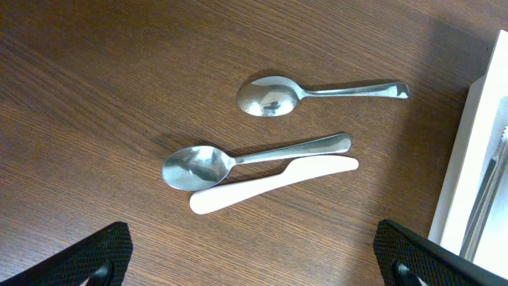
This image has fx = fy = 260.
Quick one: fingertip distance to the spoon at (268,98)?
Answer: approx 18.9 cm
